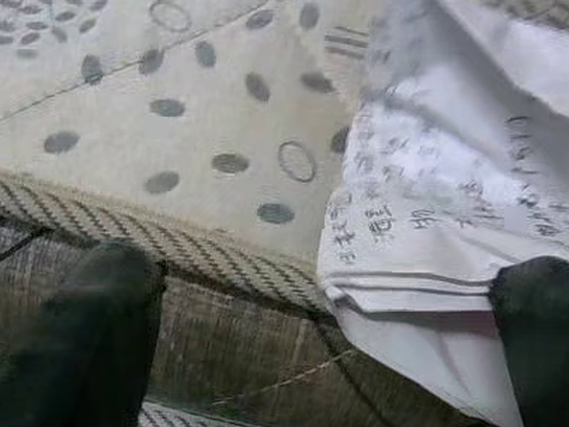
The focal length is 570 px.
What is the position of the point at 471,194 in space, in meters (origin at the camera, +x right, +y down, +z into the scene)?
(0.044, -0.004, 0.134)

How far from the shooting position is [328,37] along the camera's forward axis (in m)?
0.153

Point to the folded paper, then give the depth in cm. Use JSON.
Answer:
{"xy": [503, 181], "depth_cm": 13.6}

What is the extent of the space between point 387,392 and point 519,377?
0.148 ft

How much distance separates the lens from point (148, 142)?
0.454 feet

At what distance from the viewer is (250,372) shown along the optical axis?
136 mm

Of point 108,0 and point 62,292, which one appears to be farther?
point 108,0

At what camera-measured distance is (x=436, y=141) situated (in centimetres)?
14.2

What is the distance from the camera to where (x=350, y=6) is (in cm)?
15.7

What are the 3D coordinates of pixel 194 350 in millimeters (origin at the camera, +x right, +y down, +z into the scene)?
(-22, 33, 134)

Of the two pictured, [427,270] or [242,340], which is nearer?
[427,270]

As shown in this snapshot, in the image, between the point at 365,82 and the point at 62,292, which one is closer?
the point at 62,292

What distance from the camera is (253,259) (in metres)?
0.128

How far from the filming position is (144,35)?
5.86 inches

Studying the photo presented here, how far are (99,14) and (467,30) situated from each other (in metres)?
0.092

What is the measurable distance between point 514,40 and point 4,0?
0.420 feet

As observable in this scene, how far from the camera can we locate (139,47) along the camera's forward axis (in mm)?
148

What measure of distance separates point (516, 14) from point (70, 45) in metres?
0.119
